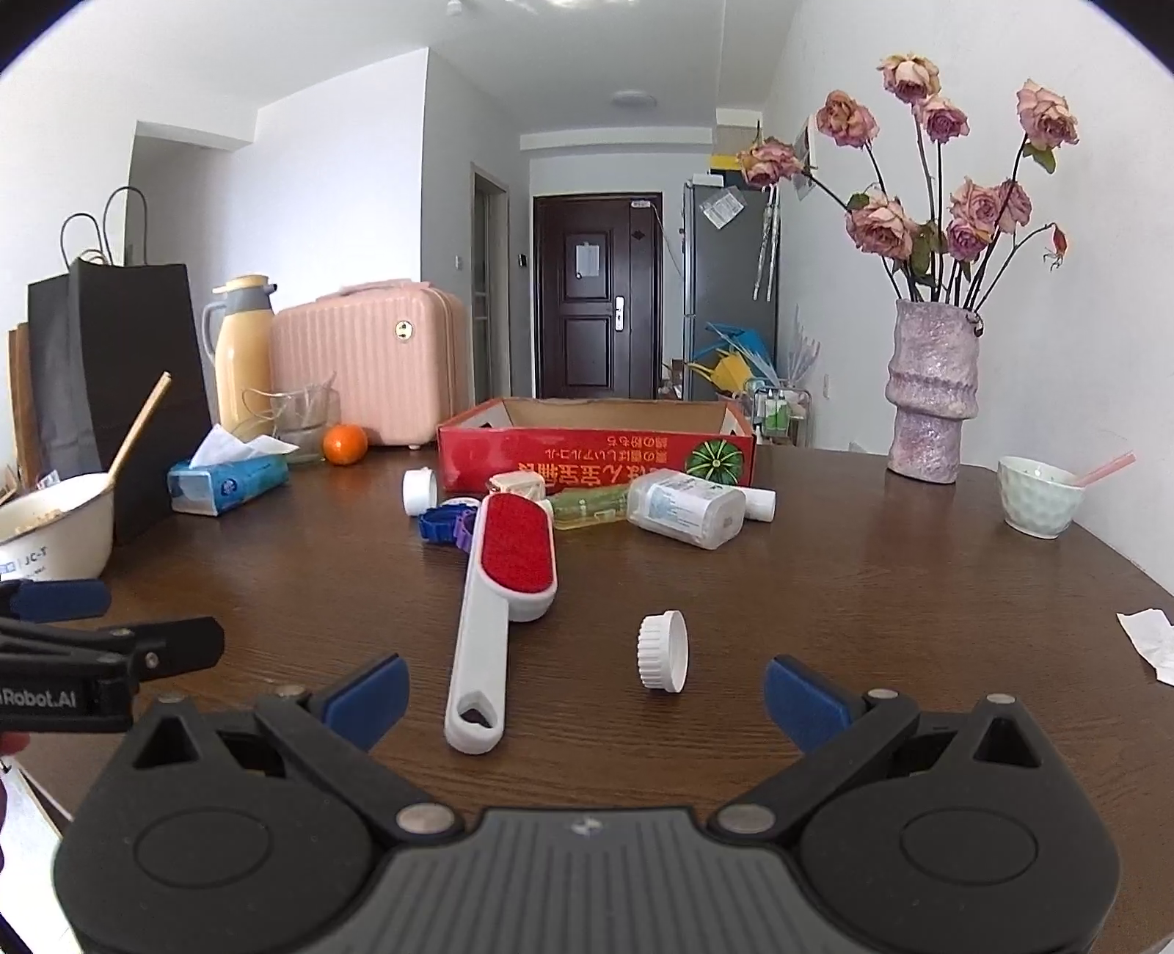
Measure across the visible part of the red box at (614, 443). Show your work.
Real size: about 32.6 cm
Edge pixels: (439, 446), (754, 441)
Size in the image = sqrt((754 - 439)^2 + (446 - 441)^2) = 315 px
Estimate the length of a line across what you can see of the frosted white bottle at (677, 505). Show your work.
Real size: about 10.0 cm
Edge pixels: (629, 492), (742, 524)
Size in the image = sqrt((742 - 629)^2 + (524 - 492)^2) = 117 px
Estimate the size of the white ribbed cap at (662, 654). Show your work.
Real size: about 3.7 cm
Edge pixels: (662, 613), (662, 689)
Size in the image = 689 - 613 = 76 px
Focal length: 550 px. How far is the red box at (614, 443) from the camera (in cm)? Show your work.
Depth = focal length * real size / size in the image = 550 * 32.6 / 315 = 56.9 cm
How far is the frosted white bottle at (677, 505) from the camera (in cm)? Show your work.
Depth = focal length * real size / size in the image = 550 * 10.0 / 117 = 47.0 cm
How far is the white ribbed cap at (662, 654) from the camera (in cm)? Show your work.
Depth = focal length * real size / size in the image = 550 * 3.7 / 76 = 26.8 cm
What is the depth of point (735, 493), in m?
0.449
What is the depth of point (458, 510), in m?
0.478
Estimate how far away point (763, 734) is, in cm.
23.8
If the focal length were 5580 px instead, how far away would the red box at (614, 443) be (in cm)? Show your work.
Depth = focal length * real size / size in the image = 5580 * 32.6 / 315 = 577.5 cm
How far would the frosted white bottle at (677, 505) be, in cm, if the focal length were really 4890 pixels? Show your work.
Depth = focal length * real size / size in the image = 4890 * 10.0 / 117 = 417.9 cm
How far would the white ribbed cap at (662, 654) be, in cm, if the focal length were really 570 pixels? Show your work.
Depth = focal length * real size / size in the image = 570 * 3.7 / 76 = 27.8 cm
